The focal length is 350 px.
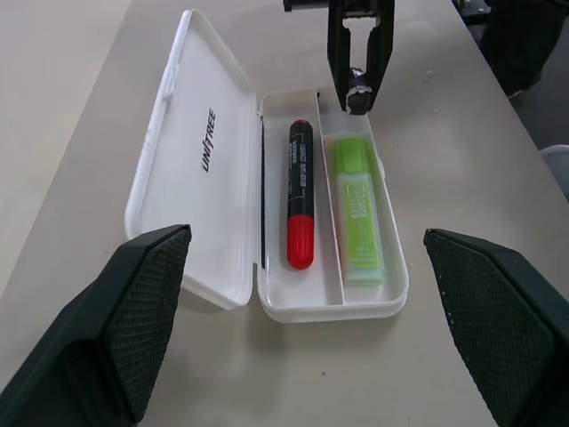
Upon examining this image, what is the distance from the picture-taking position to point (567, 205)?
0.23 meters

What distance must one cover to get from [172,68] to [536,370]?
196mm

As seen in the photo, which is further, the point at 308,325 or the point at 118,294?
the point at 308,325

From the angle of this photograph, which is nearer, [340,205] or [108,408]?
[108,408]

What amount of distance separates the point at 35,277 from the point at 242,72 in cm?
22.2

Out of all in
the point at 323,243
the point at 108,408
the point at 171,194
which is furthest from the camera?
the point at 323,243

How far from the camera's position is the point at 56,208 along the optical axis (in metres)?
0.29

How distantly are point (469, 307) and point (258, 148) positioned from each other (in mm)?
214

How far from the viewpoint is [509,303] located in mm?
66

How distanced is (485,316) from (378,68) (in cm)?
18.0

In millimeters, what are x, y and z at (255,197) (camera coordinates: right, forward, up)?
(-20, 245, 13)

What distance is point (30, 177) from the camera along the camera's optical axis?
0.31m

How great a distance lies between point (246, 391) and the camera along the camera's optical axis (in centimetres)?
18.6

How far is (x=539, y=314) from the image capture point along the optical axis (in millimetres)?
60

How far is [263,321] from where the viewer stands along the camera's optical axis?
206mm

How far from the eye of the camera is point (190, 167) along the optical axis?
0.19 meters

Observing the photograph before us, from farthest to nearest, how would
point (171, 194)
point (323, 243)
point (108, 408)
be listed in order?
1. point (323, 243)
2. point (171, 194)
3. point (108, 408)

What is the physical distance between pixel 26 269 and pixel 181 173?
17.4 centimetres

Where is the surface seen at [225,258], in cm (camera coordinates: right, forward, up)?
(-3.2, 19.3, -2.4)

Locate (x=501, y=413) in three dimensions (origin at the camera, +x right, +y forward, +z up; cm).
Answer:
(4.3, 6.8, -3.9)

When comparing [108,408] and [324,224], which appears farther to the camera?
[324,224]

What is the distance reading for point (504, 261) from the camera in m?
0.07

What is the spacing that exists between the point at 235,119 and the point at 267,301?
139 mm
